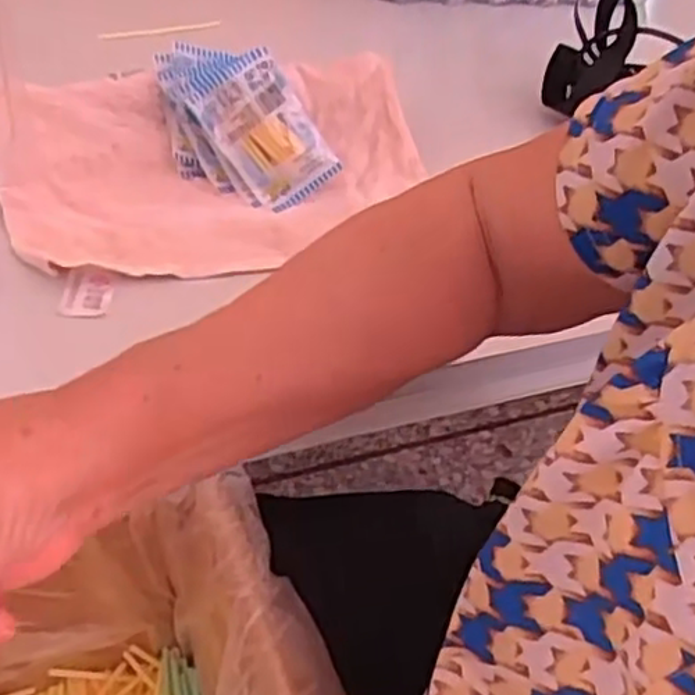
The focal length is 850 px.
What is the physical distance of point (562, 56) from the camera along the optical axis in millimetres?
742

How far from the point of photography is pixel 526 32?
1.028 meters

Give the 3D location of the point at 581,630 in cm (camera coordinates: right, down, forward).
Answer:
(8.4, 10.1, 30.2)

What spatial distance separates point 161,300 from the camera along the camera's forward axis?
54.2 centimetres

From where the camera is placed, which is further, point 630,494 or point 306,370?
point 306,370

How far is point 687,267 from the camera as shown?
0.920 feet

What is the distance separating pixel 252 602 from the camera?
0.370m

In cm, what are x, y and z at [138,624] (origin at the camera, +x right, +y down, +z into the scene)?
(-11.2, 15.0, 46.8)

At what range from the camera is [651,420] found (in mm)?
264

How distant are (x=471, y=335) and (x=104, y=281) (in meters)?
0.270

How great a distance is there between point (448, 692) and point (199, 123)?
439 millimetres

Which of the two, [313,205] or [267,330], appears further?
[313,205]

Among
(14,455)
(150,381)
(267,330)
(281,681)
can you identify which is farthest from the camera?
(281,681)

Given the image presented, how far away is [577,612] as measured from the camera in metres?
0.304

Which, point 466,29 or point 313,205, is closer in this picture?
point 313,205

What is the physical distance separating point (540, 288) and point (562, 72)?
452mm

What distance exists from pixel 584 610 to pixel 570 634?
11mm

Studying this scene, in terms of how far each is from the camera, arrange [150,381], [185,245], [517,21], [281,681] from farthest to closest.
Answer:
1. [517,21]
2. [185,245]
3. [281,681]
4. [150,381]

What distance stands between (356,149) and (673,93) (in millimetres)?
400

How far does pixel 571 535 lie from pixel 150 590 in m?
0.252

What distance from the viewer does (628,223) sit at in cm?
30.2

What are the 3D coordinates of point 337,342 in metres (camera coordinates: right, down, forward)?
(-0.004, -0.002, 0.320)

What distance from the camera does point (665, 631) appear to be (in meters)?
0.249
